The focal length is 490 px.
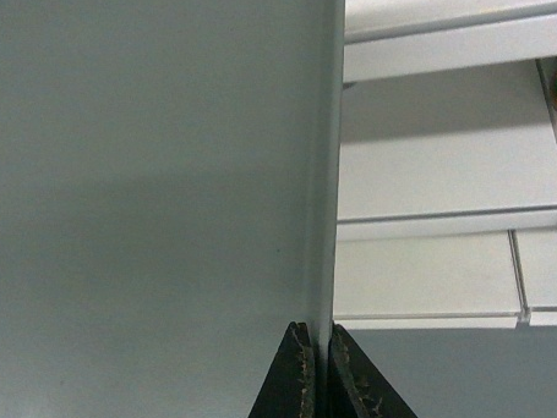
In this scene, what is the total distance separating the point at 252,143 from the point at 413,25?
213 millimetres

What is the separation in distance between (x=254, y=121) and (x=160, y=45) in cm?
4.4

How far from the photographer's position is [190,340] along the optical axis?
0.369 feet

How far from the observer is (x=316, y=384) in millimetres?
84

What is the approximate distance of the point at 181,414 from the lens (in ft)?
0.35

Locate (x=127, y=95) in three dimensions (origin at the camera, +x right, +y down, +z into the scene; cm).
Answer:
(-4.5, -3.4, 14.6)

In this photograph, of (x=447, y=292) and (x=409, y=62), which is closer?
(x=409, y=62)

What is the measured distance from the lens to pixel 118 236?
0.13 m

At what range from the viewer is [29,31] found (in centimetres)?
17.1

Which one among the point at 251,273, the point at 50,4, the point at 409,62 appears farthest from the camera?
the point at 409,62

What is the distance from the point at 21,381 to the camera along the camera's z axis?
12.0cm

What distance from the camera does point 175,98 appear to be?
14.0 centimetres

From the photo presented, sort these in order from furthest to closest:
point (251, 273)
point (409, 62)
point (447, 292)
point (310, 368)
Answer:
point (447, 292) → point (409, 62) → point (251, 273) → point (310, 368)

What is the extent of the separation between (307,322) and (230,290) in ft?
0.07

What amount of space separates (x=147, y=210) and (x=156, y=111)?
0.03 metres

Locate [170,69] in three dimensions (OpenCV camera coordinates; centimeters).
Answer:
(-3.2, -4.1, 14.5)

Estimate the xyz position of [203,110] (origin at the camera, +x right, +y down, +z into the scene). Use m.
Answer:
(-0.021, -0.027, 0.136)

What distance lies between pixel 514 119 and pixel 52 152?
2.011ft

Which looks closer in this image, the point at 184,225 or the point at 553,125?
the point at 184,225

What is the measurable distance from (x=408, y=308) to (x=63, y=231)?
730mm

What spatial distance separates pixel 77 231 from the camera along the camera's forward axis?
13.3 cm

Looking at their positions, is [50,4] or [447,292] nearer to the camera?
[50,4]

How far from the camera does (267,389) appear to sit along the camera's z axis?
0.251 ft
